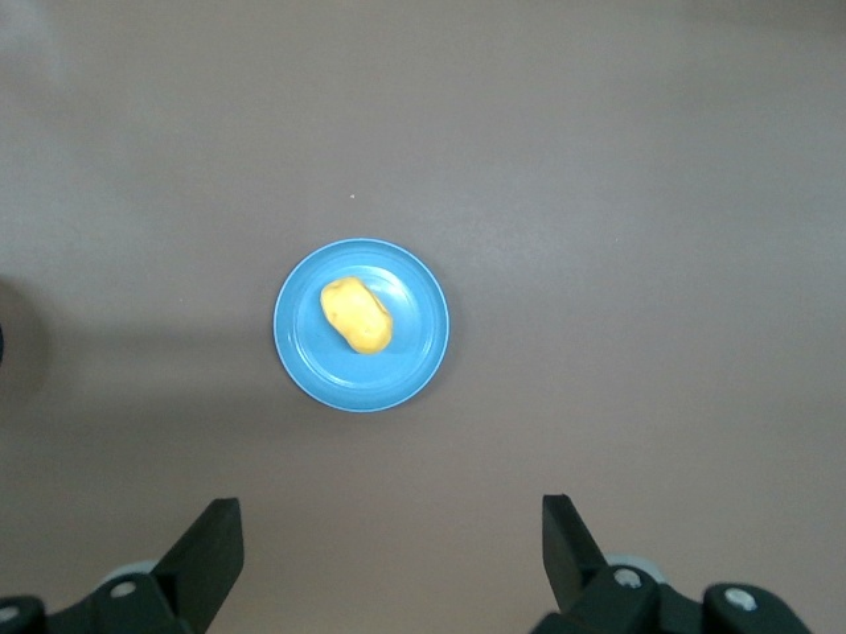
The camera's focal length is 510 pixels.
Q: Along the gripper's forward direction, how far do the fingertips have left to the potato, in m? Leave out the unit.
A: 0.38
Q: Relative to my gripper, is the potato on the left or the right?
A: left
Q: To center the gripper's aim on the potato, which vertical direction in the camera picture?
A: up
